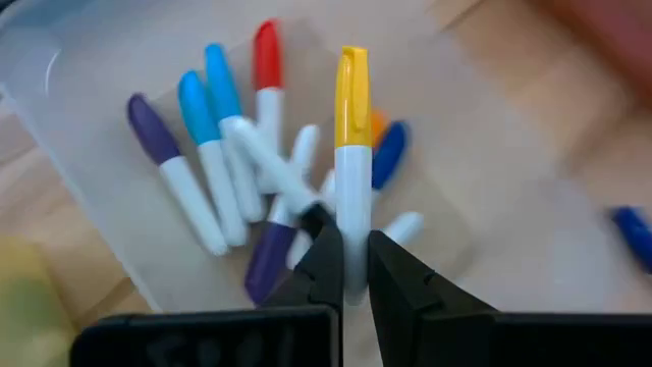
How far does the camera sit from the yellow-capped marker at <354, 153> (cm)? 10.5 centimetres.
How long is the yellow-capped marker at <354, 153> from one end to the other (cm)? 8.4 centimetres.
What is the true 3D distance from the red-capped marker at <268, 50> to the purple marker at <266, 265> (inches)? 4.1 inches.
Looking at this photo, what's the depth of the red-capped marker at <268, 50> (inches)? 6.4 inches.
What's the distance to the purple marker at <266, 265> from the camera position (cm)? 14.4 centimetres.
